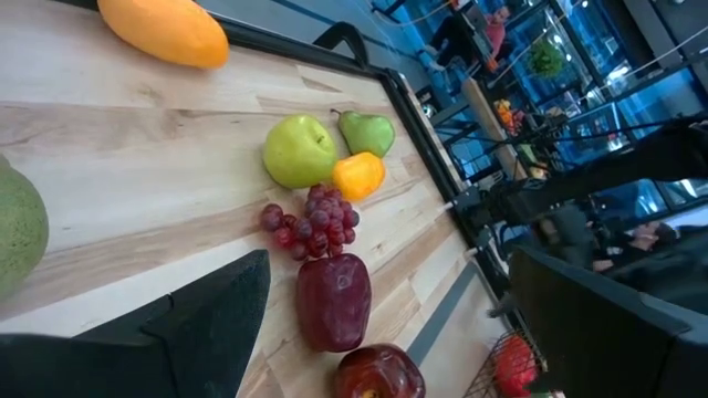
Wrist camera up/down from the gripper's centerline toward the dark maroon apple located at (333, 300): down
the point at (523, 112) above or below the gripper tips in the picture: above
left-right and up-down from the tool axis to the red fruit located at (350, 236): 2 cm left, 10 cm down
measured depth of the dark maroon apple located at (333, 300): 30 cm
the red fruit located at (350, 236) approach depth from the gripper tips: 24 cm
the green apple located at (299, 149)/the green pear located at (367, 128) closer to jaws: the green apple
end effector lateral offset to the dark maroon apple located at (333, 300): 3 cm left
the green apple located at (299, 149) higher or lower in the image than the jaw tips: higher
